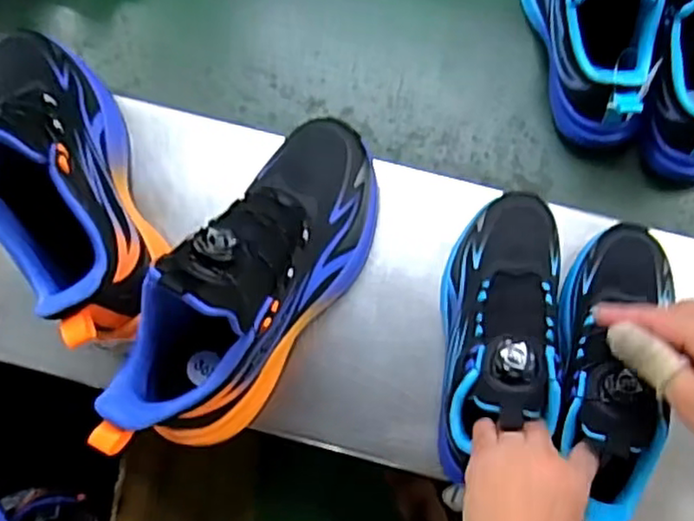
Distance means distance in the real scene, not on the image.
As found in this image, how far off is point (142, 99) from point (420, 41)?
248mm

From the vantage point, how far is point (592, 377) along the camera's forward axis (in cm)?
40.8

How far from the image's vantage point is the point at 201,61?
635 mm

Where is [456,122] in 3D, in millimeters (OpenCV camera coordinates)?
(98, -120, 579)

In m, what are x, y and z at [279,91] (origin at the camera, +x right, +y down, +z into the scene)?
(-0.055, -0.147, 0.611)

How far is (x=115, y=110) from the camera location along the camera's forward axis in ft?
1.954

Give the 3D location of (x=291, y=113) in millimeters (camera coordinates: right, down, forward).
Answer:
(-45, -127, 607)

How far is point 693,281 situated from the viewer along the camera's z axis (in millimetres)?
499

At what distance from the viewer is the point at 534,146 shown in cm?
56.6

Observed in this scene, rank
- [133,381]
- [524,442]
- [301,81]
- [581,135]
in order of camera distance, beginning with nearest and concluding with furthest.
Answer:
[524,442], [133,381], [581,135], [301,81]

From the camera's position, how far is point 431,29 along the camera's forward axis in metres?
0.591

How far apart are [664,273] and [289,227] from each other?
0.277 meters

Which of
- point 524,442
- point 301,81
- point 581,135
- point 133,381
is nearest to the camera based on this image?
point 524,442

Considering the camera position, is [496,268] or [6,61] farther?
[6,61]

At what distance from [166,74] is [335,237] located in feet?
0.802

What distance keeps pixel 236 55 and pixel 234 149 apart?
0.092m

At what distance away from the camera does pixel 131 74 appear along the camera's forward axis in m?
0.635

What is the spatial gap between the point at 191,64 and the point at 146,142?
0.086 metres

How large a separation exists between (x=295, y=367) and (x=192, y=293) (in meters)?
0.178

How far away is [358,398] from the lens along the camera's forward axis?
21.08 inches

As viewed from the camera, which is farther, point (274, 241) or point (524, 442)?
point (274, 241)

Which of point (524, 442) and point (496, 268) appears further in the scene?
point (496, 268)

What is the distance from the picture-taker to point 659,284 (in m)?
0.460
